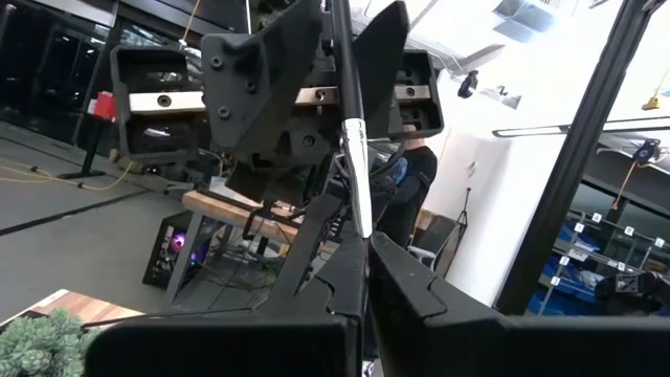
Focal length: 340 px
Identify whichever of the point at x=132, y=101 and the point at x=132, y=270 lies farther from the camera.
[1] the point at x=132, y=101
[2] the point at x=132, y=270
Answer:
[2]
What distance is the point at x=199, y=98 from the camera at?
[1] 0.25 m
[2] 0.11 m
[3] 0.08 m
[4] 0.17 m
Answer:
[4]
Is the point at x=233, y=145 further away from the camera than the point at x=483, y=231?
[1] Yes
[2] No
Answer:
[2]
Along the viewing direction, how far away is the point at x=555, y=72?
[1] 1.22 m
[2] 1.75 m
[3] 2.51 m
[4] 3.60 m
Answer:
[4]
From this vantage point, how far off is the point at x=269, y=257?
[1] 12.42 m
[2] 24.14 m
[3] 6.39 m
[4] 3.29 m
Answer:
[4]
how far apart the point at x=483, y=231 and the point at x=555, y=72
[1] 1.16 m
[2] 1.90 m
Answer:
[2]
What's the straight distance from the point at x=132, y=101 over to the point at x=269, y=257?
[1] 3.25 m
[2] 4.82 m
Answer:
[1]
